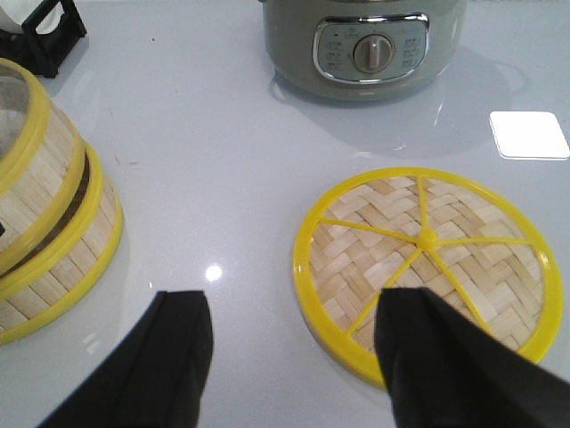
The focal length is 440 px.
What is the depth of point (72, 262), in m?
0.369
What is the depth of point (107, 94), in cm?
58.6
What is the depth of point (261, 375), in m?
0.340
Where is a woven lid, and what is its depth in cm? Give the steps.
Location: (394, 226)
Endpoints: (298, 291), (549, 250)
Span in the image = √((549 - 298)² + (291 - 250)²) = 254 px
Actual span ≈ 21.7 cm
Distance from the camera = focal length × actual span / span in the image = 440 × 21.7 / 254 = 37.6 cm
